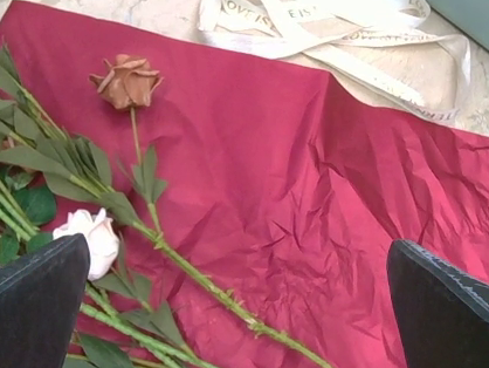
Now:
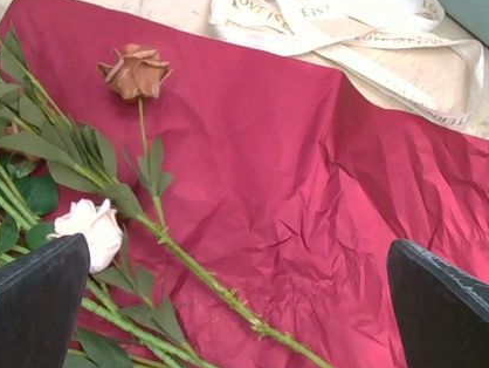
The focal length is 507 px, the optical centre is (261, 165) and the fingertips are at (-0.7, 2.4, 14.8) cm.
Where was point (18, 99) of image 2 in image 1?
[12, 113]
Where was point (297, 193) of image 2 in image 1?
[289, 194]
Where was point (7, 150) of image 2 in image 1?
[4, 164]
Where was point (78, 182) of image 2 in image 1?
[75, 192]
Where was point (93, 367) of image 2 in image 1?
out of view
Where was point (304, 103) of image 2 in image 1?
[293, 105]
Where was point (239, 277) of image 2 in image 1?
[234, 278]
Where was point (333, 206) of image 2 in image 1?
[325, 205]
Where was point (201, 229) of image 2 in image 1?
[196, 232]
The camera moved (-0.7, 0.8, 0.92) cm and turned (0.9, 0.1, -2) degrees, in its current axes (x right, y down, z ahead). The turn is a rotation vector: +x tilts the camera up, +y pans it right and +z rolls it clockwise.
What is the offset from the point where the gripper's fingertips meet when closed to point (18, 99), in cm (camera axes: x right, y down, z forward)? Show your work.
Match in image 1: (12, 113)
Lens distortion: small, but the point shifts too little to triangulate reliably
Depth: about 31.6 cm
Right of the camera: about -15.3 cm
Down from the camera: about -4.1 cm
From the fingertips = (right, down, depth) - fingertips = (-15.3, -4.1, 31.6) - (-0.7, 2.4, 14.8) = (-14.6, -6.5, 16.8) cm
Between the fingers? no
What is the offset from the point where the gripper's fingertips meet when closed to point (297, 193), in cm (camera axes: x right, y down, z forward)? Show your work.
Match in image 1: (289, 194)
Lens distortion: small
With the camera's turn undone = (289, 194) rotated by (-0.9, -0.1, 2) degrees = (287, 203)
Disparity in x = 287 - 297 = -10 px
Pixels from centre = 287 - 261 = 26 px
Depth = (focal length * move right - pixels from centre * move ahead) / disparity = (507 * (-0.7) - 26 * 0.92) / (-10) = (-354.9 - 23.92) / (-10) = -378.82 / (-10) = 37.9 cm
Right of the camera = (x - centre x) * depth / focal length = (297 - 261) * 37.9 / 507 = 2.7 cm
Down from the camera = (y - centre y) * depth / focal length = (193 - 165) * 37.9 / 507 = 2.1 cm
From the fingertips = (right, down, depth) - fingertips = (2.7, 2.1, 37.9) - (-0.7, 2.4, 14.8) = (3.4, -0.3, 23.1) cm
Between the fingers? no
